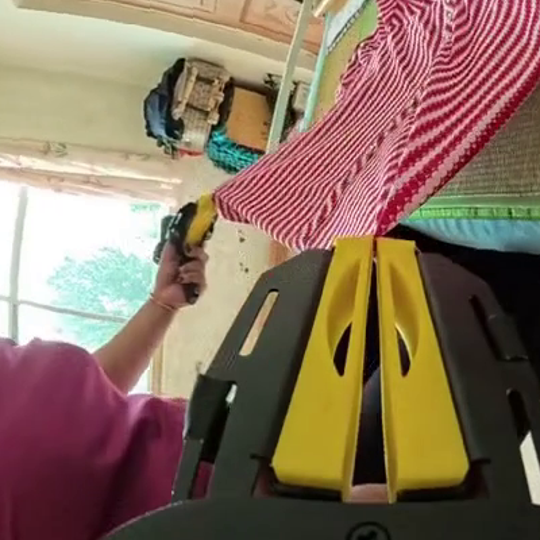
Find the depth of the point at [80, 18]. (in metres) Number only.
2.40
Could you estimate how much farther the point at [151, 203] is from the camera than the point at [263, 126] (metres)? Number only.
0.86
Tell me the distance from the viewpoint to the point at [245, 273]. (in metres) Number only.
4.20
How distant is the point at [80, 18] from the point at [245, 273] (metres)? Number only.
2.93
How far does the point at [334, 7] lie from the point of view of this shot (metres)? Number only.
1.17
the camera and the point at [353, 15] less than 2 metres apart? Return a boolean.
True
